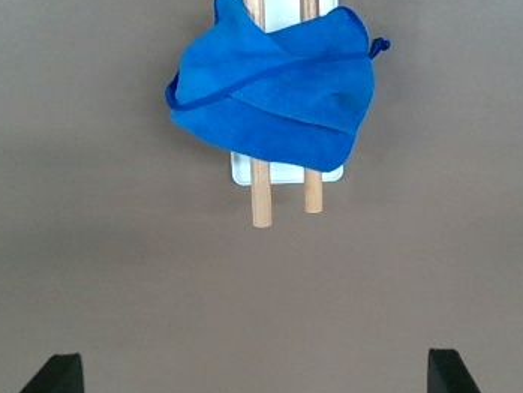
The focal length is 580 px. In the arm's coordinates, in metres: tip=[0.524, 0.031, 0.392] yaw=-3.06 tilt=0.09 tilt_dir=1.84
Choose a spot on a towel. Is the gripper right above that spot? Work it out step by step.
Towel: pixel (282, 96)
Going straight down, the gripper lands at: (274, 160)
Gap right in the image ≈ 0.007 m
Gap up in the image ≈ 0.050 m
Image right, in the arm's axes = (cos(yaw), sin(yaw)) = (cos(-3.06), sin(-3.06)) = (-0.997, -0.082)
Image up, in the arm's axes = (-sin(yaw), cos(yaw)) = (0.082, -0.997)
Move = gap right × image right + gap up × image up = 0.007 × (-0.997, -0.082) + 0.050 × (0.082, -0.997) = (-0.003, -0.050) m
New position = tip + move = (0.524, 0.031) + (-0.003, -0.050) = (0.521, -0.019) m
Length of the move = √((-0.003)² + (-0.050)²) = 0.050 m
Lined up (within 0.02 m)? 0.050 ≥ 0.02, so no
